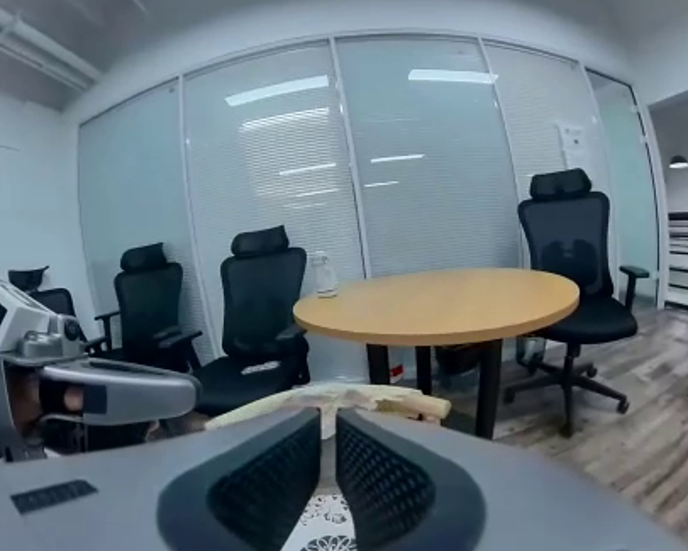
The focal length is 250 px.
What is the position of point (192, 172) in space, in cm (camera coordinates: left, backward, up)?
(99.9, -147.9, 70.0)

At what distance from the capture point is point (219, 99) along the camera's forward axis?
4.700 feet

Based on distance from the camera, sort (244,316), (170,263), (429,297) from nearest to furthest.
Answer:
(429,297)
(244,316)
(170,263)

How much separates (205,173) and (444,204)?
1543 mm

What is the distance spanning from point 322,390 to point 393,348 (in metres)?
1.04

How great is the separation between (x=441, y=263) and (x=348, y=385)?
1333 millimetres

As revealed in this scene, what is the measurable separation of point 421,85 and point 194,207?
169.7 centimetres

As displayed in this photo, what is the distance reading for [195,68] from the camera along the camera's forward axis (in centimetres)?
138.3

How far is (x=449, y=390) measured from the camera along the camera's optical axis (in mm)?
1405

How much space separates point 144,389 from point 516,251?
1.94 m

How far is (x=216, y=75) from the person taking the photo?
1413 mm

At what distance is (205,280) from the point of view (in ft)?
5.09

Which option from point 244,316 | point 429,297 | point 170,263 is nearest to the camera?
point 429,297

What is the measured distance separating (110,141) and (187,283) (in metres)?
1.36

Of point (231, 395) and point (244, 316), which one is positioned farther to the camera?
point (244, 316)

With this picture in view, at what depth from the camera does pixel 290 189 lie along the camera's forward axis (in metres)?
1.50

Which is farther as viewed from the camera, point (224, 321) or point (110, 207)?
point (110, 207)

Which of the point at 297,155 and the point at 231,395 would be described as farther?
the point at 297,155

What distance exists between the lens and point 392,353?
1.36 meters

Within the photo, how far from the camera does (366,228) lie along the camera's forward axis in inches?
60.46

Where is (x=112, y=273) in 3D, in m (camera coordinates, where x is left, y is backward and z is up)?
(1.768, -1.532, 0.031)

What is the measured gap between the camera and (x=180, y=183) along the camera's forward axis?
1.48 metres

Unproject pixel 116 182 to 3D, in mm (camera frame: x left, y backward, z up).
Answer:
(1706, -1465, 729)
